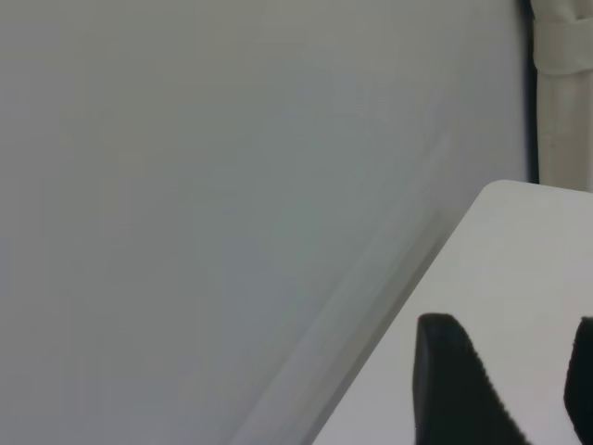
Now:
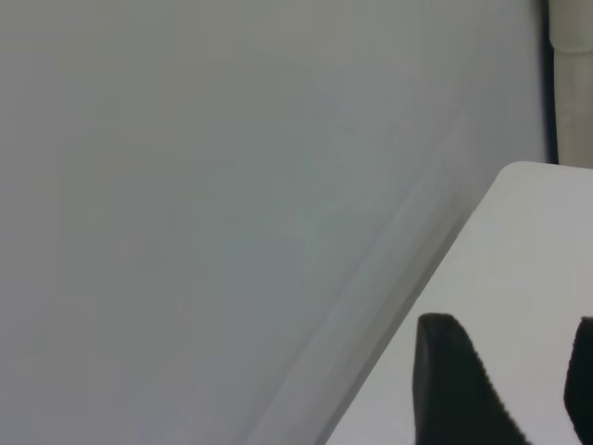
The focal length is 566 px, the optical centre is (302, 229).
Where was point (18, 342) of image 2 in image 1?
out of view
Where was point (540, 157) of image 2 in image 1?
[522, 178]
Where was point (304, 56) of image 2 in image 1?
[293, 69]
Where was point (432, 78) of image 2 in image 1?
[418, 95]
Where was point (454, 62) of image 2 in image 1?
[441, 80]
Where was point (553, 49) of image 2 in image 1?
[537, 71]
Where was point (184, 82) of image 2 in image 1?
[174, 91]
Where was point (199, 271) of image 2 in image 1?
[183, 279]
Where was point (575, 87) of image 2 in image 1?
[558, 109]
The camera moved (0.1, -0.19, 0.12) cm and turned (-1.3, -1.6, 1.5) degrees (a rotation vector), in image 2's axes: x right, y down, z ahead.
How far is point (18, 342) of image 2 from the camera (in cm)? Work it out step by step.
Match in image 1: out of view, so can't triangulate
Estimated depth ≈ 42.0 cm
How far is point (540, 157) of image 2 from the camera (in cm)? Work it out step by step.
Match in image 1: (522, 178)
Lens distortion: small
With the camera's turn undone = (522, 178) rotated by (1.3, 1.6, -1.5) degrees = (539, 158)
Parallax in x = 539 - 540 = -1 px, too small to triangulate
Estimated depth ≈ 114.2 cm
